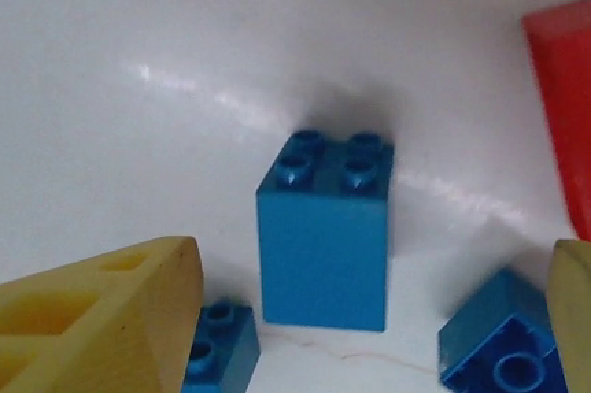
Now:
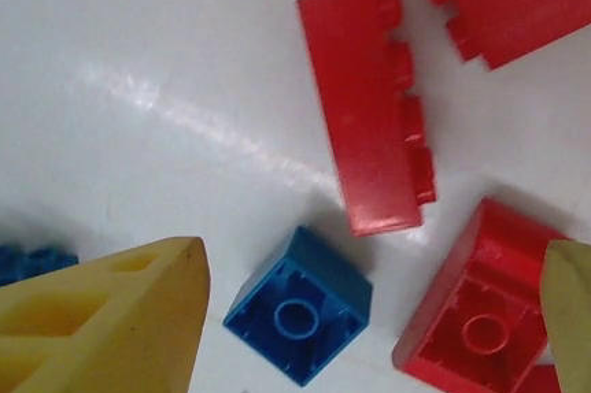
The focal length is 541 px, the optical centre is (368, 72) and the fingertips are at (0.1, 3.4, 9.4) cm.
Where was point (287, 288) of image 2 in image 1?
[509, 342]
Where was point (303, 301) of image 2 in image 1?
[527, 354]
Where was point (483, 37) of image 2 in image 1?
out of view
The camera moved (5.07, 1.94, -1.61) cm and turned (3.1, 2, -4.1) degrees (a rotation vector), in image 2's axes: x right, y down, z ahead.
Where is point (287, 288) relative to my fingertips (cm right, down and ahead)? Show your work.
In image 1: (509, 342)
Lens distortion: small
Corrected for the turn = (509, 342) rotated by (-3.1, -2, 4.1) degrees = (472, 386)
Disparity in x = 472 − 287 = 185 px
Pixels from centre = 472 − 368 = 104 px
Depth = (focal length × move right − pixels from centre × move ahead) ÷ disparity = (541 × 5.07 − 104 × (-1.61)) ÷ 185 = (2742.87 − (-167.44)) ÷ 185 = 2910.31 ÷ 185 = 15.7 cm
Right of the camera = (x − centre x) × depth ÷ focal length = (287 − 368) × 15.7 ÷ 541 = -2.4 cm
Down from the camera = (y − centre y) × depth ÷ focal length = (288 − 72) × 15.7 ÷ 541 = 6.3 cm
Offset = (right, down, depth) − fingertips = (-2.4, 6.3, 15.7) − (0.1, 3.4, 9.4) = (-2.5, 2.9, 6.3) cm
Is that point where the fingertips would close? no
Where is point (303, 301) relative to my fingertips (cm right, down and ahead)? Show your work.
In image 1: (527, 354)
Lens distortion: small
Corrected for the turn = (527, 354) rotated by (-3.1, -2, 4.1) degrees = (489, 400)
Disparity in x = 489 − 303 = 186 px
Pixels from centre = 489 − 368 = 121 px
Depth = (focal length × move right − pixels from centre × move ahead) ÷ disparity = (541 × 5.07 − 121 × (-1.61)) ÷ 186 = (2742.87 − (-194.81)) ÷ 186 = 2937.68 ÷ 186 = 15.8 cm
Right of the camera = (x − centre x) × depth ÷ focal length = (303 − 368) × 15.8 ÷ 541 = -1.9 cm
Down from the camera = (y − centre y) × depth ÷ focal length = (301 − 72) × 15.8 ÷ 541 = 6.7 cm
Offset = (right, down, depth) − fingertips = (-1.9, 6.7, 15.8) − (0.1, 3.4, 9.4) = (-2.0, 3.3, 6.4) cm
Is that point where the fingertips would close? no
